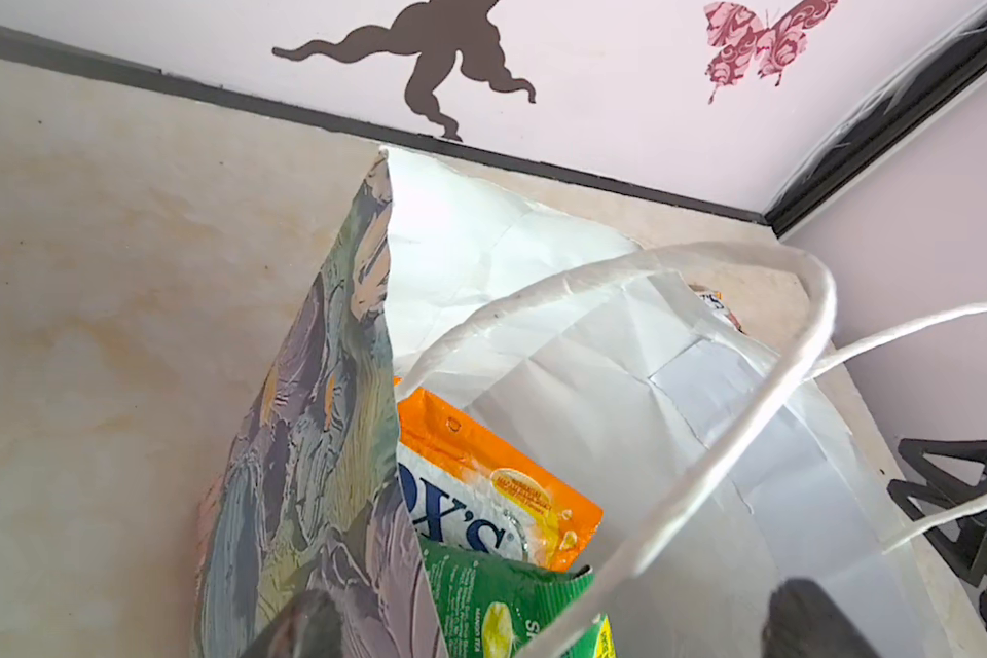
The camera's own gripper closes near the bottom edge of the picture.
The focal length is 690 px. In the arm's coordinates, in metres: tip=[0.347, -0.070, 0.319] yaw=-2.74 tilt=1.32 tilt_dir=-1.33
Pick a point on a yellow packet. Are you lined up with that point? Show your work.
Yellow packet: pixel (481, 499)
Where the gripper would land if it went straight down: below the image
Offset right in the image ≈ 0.057 m
Offset up in the image ≈ 0.092 m
Image right, in the arm's axes = (cos(yaw), sin(yaw)) = (cos(-2.74), sin(-2.74)) = (-0.920, -0.391)
Image up, in the arm's axes = (-sin(yaw), cos(yaw)) = (0.391, -0.920)
Move = offset right × image right + offset up × image up = 0.057 × (-0.920, -0.391) + 0.092 × (0.391, -0.920) = (-0.016, -0.107) m
Goal = tip + move = (0.347, -0.070) + (-0.016, -0.107) = (0.331, -0.177) m
Distance to move = √((-0.016)² + (-0.107)²) = 0.108 m
Lined up (within 0.02 m)? 0.108 ≥ 0.02, so no
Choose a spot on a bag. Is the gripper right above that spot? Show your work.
Bag: pixel (612, 378)
Where the gripper would land if it went straight down: below the image
Offset right in the image ≈ 0.108 m
Offset up in the image ≈ 0.150 m
Image right, in the arm's axes = (cos(yaw), sin(yaw)) = (cos(-2.74), sin(-2.74)) = (-0.920, -0.391)
Image up, in the arm's axes = (-sin(yaw), cos(yaw)) = (0.391, -0.920)
Move = offset right × image right + offset up × image up = 0.108 × (-0.920, -0.391) + 0.150 × (0.391, -0.920) = (-0.041, -0.180) m
Goal = tip + move = (0.347, -0.070) + (-0.041, -0.180) = (0.306, -0.250) m
Distance to move = √((-0.041)² + (-0.180)²) = 0.185 m
Lined up (within 0.02 m)? 0.185 ≥ 0.02, so no
